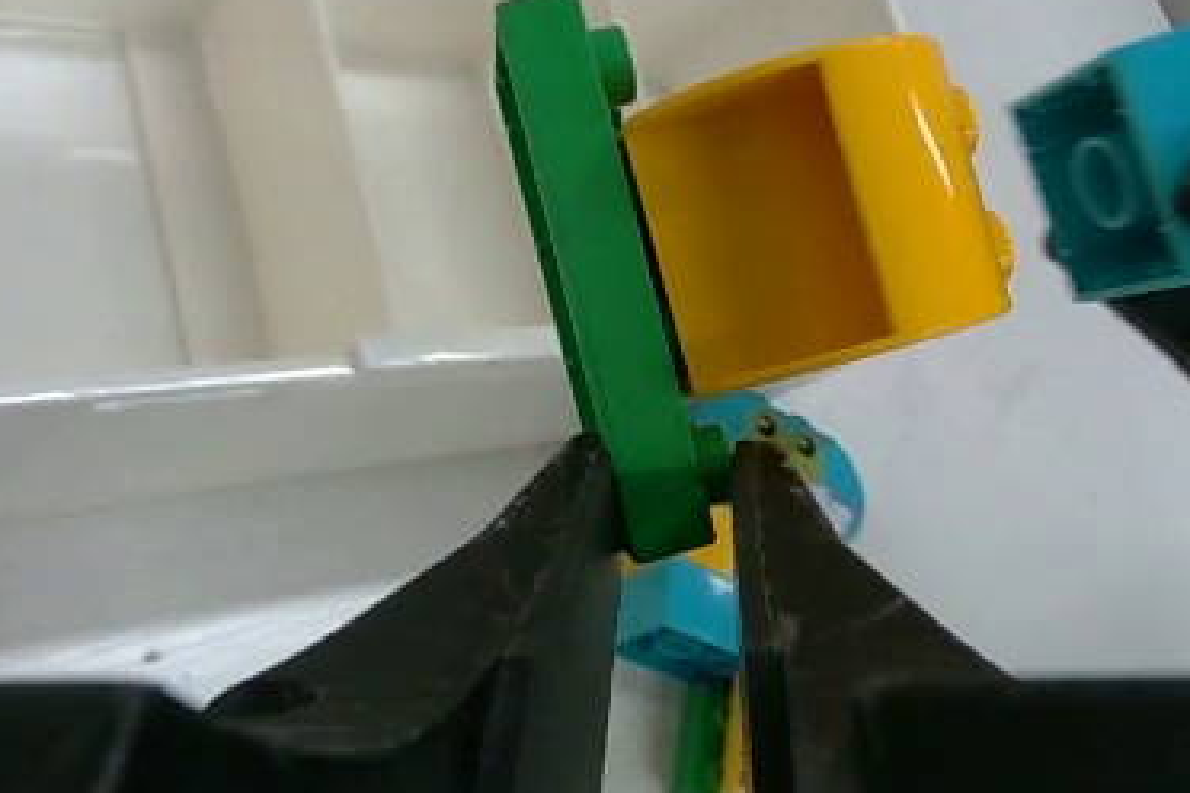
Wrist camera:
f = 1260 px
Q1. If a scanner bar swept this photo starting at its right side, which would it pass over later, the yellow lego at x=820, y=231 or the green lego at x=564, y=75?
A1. the green lego

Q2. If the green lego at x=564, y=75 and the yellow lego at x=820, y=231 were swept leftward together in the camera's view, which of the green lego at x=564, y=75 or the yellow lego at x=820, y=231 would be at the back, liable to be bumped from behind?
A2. the yellow lego

